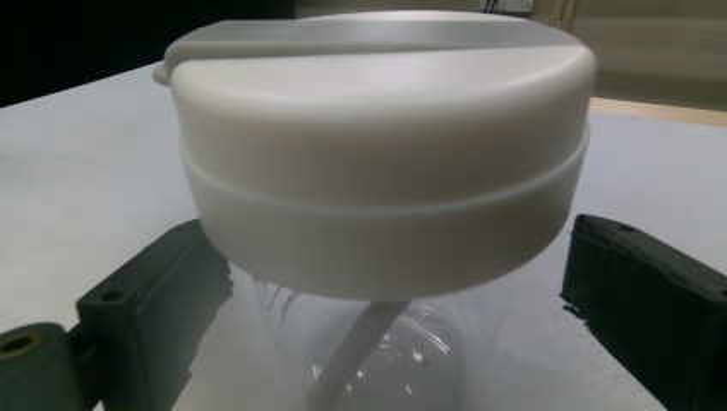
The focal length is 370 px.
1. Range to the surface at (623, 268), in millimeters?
In camera coordinates, the surface at (623, 268) has a depth of 73 mm.
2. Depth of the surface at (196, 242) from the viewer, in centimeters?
In camera coordinates, the surface at (196, 242) has a depth of 7.3 cm.
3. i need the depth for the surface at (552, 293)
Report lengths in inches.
The surface at (552, 293) sits 7.1 in from the camera.
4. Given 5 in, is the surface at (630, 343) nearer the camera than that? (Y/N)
Y
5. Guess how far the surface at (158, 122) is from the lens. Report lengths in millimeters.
In this image, the depth of the surface at (158, 122) is roughly 367 mm.
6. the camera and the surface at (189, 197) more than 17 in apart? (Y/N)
N
